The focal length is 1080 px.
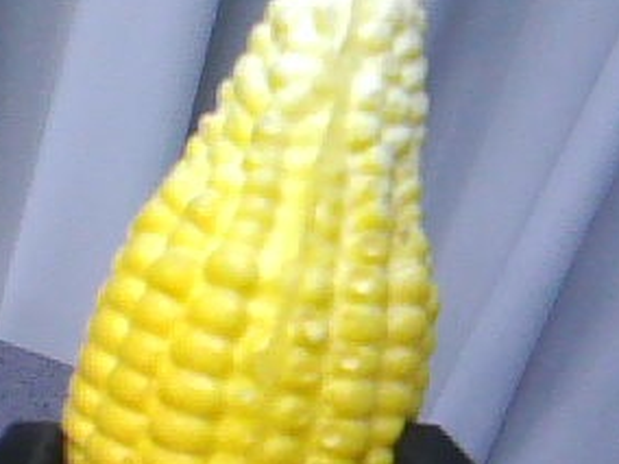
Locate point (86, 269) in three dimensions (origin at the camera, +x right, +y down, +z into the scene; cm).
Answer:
(-14.9, 2.5, 71.3)

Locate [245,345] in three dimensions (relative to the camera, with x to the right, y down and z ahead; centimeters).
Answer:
(-0.6, 1.1, 10.9)

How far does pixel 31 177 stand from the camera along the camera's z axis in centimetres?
69.0

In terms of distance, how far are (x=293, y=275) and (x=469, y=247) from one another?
0.568 m

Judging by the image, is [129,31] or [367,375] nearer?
[367,375]

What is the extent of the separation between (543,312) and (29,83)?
0.349m

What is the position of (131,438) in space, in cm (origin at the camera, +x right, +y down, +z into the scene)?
(-1.8, 2.1, 11.0)

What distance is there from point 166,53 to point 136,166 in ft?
0.257

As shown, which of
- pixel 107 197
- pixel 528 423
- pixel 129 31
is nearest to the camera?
pixel 129 31

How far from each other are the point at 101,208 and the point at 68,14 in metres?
0.126

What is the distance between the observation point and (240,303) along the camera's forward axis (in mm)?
109

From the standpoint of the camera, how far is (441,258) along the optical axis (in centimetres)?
68.3

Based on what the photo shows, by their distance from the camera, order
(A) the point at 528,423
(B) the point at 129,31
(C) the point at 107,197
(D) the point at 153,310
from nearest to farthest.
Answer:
(D) the point at 153,310, (B) the point at 129,31, (C) the point at 107,197, (A) the point at 528,423

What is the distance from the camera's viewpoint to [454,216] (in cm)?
66.8

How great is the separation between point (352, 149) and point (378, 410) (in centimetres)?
2.8

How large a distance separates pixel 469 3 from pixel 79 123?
0.242 metres

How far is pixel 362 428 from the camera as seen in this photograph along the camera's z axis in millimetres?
113

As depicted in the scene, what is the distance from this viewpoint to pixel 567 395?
2.392ft

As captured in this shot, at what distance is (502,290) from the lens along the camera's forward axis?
2.208ft

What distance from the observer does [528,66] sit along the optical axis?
61.4 cm

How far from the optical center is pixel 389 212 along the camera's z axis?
11.5cm

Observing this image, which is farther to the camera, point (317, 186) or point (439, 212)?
point (439, 212)
